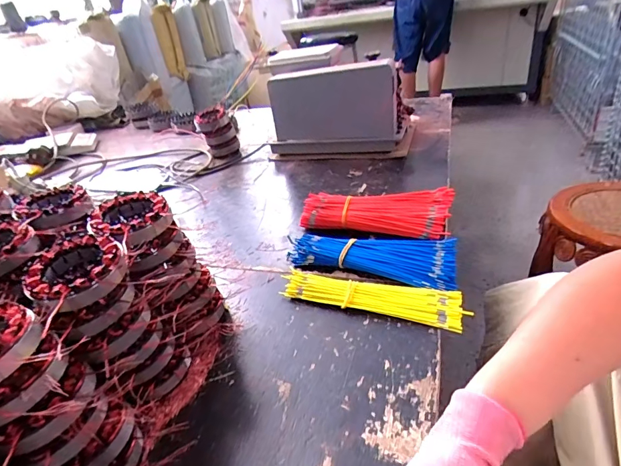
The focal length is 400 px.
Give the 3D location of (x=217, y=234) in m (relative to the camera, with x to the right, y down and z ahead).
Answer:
(-0.171, 0.003, 0.740)

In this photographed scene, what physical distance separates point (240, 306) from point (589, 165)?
187.6cm

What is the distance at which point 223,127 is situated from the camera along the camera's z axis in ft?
3.495

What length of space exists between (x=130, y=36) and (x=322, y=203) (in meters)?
1.649

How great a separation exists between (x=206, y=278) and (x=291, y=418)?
0.212m

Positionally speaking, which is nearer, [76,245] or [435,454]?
[435,454]

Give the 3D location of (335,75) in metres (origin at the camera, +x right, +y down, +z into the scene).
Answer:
(0.055, -0.343, 0.877)

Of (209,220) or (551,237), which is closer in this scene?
(209,220)

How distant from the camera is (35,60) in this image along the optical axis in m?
1.604

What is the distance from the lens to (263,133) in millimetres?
1229

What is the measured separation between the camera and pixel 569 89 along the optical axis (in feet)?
6.751

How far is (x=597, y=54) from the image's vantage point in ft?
5.552

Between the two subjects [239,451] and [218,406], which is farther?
[218,406]

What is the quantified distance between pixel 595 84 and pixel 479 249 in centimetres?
95.0

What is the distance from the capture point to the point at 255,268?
643 mm

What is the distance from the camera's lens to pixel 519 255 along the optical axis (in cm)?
142.0

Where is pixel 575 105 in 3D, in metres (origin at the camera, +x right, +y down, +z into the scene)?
(1.251, -0.603, 1.895)

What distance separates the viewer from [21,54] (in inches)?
65.57

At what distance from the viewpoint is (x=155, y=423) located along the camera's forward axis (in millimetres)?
435

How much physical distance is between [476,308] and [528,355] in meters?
1.009

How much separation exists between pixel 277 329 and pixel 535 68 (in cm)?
263.0

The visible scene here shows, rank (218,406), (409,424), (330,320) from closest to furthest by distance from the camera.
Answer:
(409,424), (218,406), (330,320)

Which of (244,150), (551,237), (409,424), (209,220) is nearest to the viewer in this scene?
(409,424)
